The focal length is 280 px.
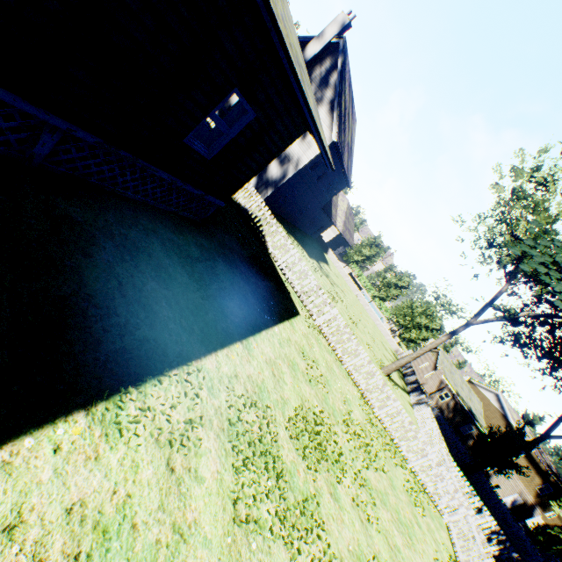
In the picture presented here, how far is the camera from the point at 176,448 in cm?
400

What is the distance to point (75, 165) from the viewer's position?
5.41 m

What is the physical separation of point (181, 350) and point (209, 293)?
2279 millimetres

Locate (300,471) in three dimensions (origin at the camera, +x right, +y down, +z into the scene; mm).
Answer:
(423, 4086, 6012)

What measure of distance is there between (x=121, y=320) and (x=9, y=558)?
9.18ft

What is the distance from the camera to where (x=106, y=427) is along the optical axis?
3.43 metres

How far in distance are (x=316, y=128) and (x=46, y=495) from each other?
7.27 meters

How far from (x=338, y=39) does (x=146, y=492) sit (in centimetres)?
2568

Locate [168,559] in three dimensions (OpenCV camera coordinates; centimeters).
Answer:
(-126, 311, 314)

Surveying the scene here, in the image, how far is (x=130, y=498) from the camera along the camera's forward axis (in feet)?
10.5

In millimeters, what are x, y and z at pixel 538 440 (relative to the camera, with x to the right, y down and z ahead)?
(19963, 12345, 21766)

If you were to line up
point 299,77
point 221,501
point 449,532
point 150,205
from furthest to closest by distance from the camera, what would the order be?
point 449,532
point 150,205
point 299,77
point 221,501

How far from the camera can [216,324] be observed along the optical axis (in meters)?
6.71

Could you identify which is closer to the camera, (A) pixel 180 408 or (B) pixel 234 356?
(A) pixel 180 408

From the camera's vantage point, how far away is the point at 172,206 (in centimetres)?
815

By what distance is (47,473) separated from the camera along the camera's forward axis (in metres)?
2.75

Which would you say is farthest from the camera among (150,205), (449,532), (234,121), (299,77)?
(449,532)

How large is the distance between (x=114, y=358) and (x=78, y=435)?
1.09 m

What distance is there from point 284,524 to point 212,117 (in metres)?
7.96

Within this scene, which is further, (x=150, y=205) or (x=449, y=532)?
(x=449, y=532)

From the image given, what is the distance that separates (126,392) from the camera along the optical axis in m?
3.83

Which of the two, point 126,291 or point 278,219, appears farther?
point 278,219

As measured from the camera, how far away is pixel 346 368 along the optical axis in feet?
45.2
